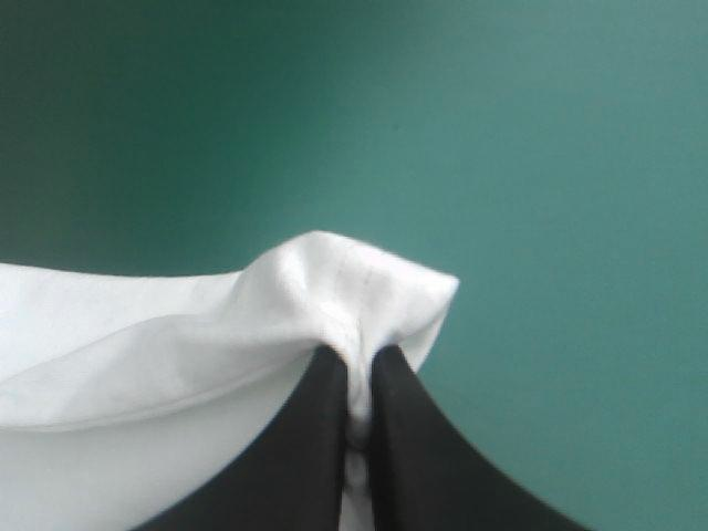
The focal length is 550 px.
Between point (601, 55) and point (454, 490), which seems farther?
point (601, 55)

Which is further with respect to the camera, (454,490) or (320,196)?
(320,196)

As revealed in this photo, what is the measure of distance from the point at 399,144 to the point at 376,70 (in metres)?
0.060

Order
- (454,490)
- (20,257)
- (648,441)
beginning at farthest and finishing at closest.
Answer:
(20,257), (648,441), (454,490)

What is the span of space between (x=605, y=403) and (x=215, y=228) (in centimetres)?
23.5

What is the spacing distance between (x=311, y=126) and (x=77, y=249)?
15.9 cm

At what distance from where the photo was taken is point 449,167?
34.0cm

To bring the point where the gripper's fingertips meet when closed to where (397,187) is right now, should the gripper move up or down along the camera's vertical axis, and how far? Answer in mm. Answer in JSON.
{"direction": "up", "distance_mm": 64}

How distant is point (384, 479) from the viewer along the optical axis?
0.264 feet

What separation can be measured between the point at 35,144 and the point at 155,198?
0.297ft

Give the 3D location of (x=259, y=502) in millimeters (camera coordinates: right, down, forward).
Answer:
(-11, 31, 64)

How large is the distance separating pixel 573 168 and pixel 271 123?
192mm

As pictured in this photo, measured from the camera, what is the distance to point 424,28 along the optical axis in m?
0.383

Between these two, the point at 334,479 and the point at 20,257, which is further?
the point at 20,257

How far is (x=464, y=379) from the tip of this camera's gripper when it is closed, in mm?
181

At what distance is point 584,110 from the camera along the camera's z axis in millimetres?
352

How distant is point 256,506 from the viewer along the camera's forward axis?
0.208 ft

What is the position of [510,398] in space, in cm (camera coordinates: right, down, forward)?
(8.2, 8.2, 28.4)

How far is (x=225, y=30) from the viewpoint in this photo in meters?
0.387

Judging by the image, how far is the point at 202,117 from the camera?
358 mm

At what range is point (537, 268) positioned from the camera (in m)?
0.312

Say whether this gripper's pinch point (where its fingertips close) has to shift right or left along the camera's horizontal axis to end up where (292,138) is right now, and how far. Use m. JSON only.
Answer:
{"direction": "left", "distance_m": 0.040}

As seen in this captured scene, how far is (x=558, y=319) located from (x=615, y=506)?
0.304 feet

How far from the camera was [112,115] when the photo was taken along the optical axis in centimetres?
36.0

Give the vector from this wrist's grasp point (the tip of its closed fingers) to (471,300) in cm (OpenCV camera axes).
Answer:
(6.5, 0.2, 18.4)

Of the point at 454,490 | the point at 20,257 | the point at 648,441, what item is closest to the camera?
the point at 454,490

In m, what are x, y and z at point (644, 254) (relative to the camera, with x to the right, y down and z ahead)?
(0.166, 0.009, 0.313)
